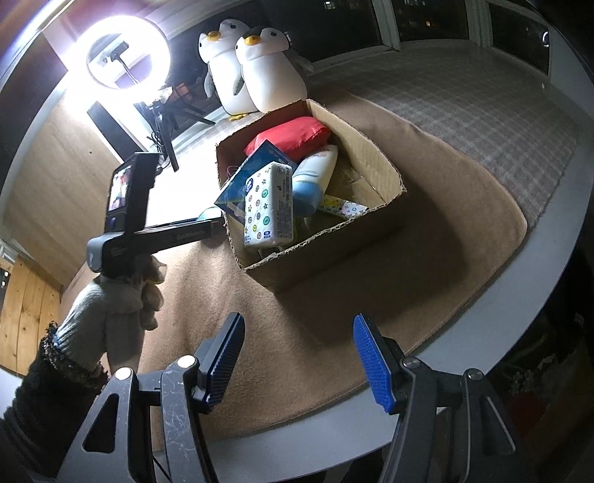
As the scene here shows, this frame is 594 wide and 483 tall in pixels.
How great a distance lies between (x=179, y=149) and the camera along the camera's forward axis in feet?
1.812

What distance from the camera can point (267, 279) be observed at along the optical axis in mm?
214

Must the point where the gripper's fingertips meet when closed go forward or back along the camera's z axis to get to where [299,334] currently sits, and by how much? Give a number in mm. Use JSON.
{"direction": "forward", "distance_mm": 88}

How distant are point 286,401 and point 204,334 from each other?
127 millimetres

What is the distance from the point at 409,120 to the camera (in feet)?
0.997

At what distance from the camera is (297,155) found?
0.275 m

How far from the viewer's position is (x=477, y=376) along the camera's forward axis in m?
0.058

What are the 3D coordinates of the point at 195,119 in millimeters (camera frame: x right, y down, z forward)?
(-282, -380, 503)

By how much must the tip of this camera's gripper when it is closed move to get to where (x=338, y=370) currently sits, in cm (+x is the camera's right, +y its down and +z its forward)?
(3.6, 6.7, 6.0)

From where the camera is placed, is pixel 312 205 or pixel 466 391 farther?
pixel 312 205

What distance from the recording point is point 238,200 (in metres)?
0.239

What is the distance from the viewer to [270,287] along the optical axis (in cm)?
23.1

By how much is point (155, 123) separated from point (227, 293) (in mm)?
521

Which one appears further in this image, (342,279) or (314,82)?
(314,82)

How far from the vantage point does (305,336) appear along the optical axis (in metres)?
0.215

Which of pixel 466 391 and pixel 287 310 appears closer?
pixel 466 391

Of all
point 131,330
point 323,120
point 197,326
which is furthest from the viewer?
point 323,120

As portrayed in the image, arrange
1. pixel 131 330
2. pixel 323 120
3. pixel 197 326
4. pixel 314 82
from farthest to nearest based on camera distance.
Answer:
1. pixel 314 82
2. pixel 323 120
3. pixel 197 326
4. pixel 131 330

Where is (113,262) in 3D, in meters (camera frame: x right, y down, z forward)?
(-0.159, 0.004, 0.151)

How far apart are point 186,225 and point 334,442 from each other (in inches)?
10.03

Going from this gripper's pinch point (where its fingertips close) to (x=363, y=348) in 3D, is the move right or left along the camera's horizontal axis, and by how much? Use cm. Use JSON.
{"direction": "right", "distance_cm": 3.0}

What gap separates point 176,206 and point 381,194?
37.1 centimetres

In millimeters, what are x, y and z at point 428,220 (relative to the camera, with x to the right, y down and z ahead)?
(145, -41, 222)

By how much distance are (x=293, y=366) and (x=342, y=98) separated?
0.494 meters

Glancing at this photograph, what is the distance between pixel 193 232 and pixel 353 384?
214 mm

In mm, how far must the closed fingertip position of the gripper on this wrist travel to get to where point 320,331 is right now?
92

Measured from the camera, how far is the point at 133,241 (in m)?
0.167
